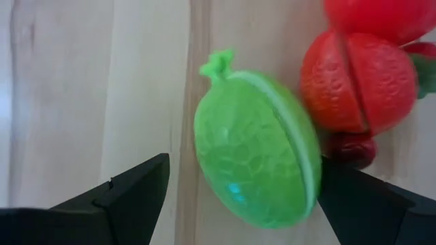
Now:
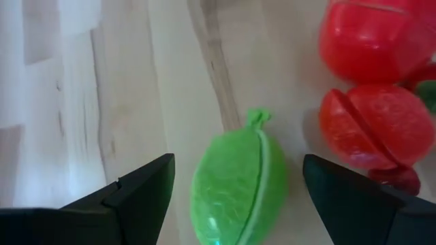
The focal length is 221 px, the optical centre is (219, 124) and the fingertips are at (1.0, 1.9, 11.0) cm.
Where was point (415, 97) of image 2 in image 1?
[410, 60]
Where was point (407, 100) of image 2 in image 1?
[404, 59]
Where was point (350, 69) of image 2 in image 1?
[349, 14]
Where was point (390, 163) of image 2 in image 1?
[363, 126]
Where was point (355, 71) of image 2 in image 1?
[355, 17]
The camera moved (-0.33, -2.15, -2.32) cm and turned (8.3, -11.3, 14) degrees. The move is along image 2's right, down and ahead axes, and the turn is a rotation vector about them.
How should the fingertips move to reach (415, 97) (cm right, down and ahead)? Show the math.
Match in image 1: (410, 60)
Lens distortion: small
Without the rotation = (410, 60) rotated by (-8.3, 11.3, -14) degrees = (466, 27)
Disparity in y = 27 - 97 = -70 px
Pixels from centre = 27 - 124 = -97 px
Depth = (focal length · move down - pixels from centre · move ahead) / disparity = (221 · (-2.15) - (-97) · (-2.32)) / (-70) = (-475.15 - 225.04) / (-70) = -700.19 / (-70) = 10.0 cm
Right of the camera ≈ 9.0 cm
Down from the camera ≈ -1.3 cm
From the fingertips = (right, down, depth) - fingertips = (9.0, -1.3, 10.0) - (1.0, 1.9, 11.0) = (8.0, -3.2, -1.0) cm
Is that point where the fingertips would close? no
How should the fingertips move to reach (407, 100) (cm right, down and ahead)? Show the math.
Match in image 1: (404, 59)
Lens distortion: small
Without the rotation = (404, 59) rotated by (-8.3, 11.3, -14) degrees = (457, 29)
Disparity in y = 29 - 100 = -71 px
Pixels from centre = 29 - 124 = -95 px
Depth = (focal length · move down - pixels from centre · move ahead) / disparity = (221 · (-2.15) - (-95) · (-2.32)) / (-71) = (-475.15 - 220.4) / (-71) = -695.55 / (-71) = 9.8 cm
Right of the camera = (x - centre x) · depth / focal length = (407 - 219) · 9.8 / 221 = 8.3 cm
Down from the camera = (y - centre y) · depth / focal length = (100 - 124) · 9.8 / 221 = -1.1 cm
From the fingertips = (right, down, depth) - fingertips = (8.3, -1.1, 9.8) - (1.0, 1.9, 11.0) = (7.3, -3.0, -1.2) cm
Is that point where the fingertips would close? no
